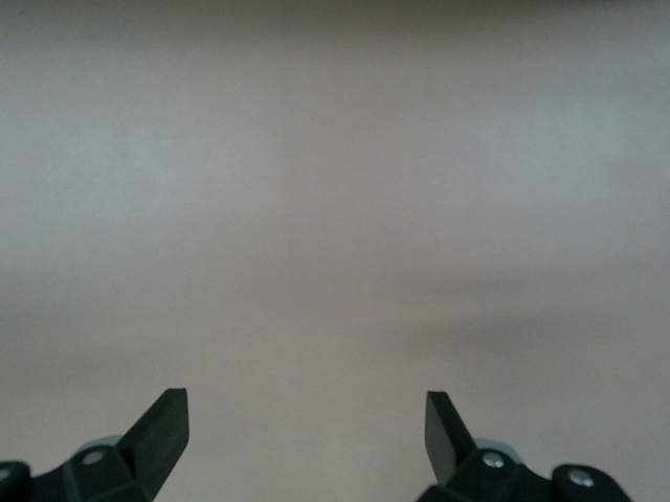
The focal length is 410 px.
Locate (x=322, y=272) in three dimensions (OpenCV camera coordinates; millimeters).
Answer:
(-21, 28, 584)

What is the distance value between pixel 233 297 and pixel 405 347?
0.263m

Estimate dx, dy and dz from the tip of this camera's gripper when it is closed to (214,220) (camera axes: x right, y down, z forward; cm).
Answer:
(-16.3, -10.5, 40.4)

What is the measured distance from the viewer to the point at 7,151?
54.3cm

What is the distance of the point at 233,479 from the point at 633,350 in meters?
0.648

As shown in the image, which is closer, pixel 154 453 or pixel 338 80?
pixel 154 453

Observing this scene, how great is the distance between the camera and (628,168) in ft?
1.928

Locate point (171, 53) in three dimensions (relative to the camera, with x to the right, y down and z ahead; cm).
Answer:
(-22.3, -26.7, 53.8)

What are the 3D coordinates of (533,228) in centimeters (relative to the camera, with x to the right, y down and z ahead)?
(28.7, -3.5, 59.1)

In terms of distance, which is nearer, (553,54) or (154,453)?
(154,453)

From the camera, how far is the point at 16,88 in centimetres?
53.5

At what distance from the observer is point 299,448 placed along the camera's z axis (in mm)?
614

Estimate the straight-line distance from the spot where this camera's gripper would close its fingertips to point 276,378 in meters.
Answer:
0.461

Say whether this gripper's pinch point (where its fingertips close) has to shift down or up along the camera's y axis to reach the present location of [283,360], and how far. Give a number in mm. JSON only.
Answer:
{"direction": "down", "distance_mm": 99}

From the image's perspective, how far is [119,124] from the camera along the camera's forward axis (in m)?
0.546

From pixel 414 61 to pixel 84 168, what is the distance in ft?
1.564

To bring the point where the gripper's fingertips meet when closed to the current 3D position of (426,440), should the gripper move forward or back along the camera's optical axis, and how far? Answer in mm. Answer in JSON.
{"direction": "back", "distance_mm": 18}

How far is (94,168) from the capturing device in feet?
1.809

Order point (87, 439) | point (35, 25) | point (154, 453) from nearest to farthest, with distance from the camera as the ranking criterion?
point (154, 453) → point (35, 25) → point (87, 439)

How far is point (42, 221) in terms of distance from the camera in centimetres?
55.6

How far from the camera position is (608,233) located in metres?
0.598

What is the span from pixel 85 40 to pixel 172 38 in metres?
0.114

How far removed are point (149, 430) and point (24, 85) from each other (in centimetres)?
61.5

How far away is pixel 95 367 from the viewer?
1.917 feet

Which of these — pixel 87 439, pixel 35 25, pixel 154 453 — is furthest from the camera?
pixel 87 439

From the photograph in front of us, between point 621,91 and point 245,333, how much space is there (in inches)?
25.29
